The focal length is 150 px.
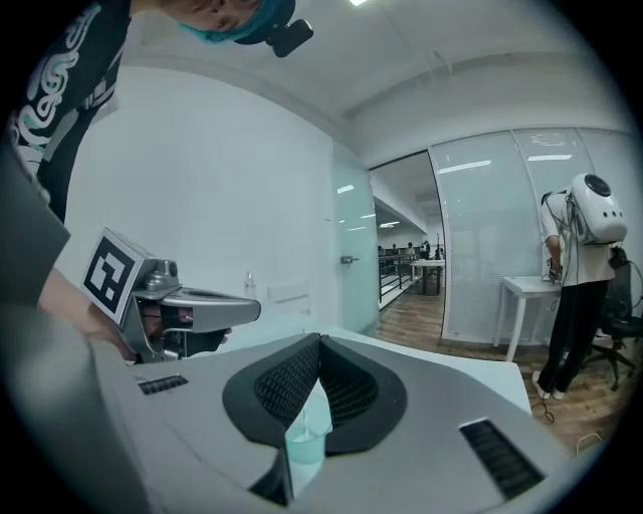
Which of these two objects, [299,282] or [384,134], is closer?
[299,282]

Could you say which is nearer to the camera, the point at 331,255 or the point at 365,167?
the point at 331,255

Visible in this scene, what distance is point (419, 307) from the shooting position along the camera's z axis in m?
2.326

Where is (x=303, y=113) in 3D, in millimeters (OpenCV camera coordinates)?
(-210, -1708, 1435)

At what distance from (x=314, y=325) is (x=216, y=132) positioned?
1291 millimetres

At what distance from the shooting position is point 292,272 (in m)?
1.108

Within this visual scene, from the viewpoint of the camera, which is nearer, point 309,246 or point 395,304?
point 309,246

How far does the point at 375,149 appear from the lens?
1826 mm

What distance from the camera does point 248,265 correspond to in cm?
89.2

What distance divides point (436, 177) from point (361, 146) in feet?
3.949

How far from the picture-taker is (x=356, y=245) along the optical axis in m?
1.589

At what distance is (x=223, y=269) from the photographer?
0.784m

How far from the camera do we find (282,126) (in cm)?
107.0

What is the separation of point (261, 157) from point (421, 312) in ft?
9.387

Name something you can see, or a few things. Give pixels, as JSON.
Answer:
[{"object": "cup", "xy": [303, 443]}]

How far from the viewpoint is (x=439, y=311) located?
6.561ft

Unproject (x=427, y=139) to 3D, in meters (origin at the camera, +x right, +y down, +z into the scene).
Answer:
(1.275, -1.401, 1.337)

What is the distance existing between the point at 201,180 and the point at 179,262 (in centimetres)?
48.0
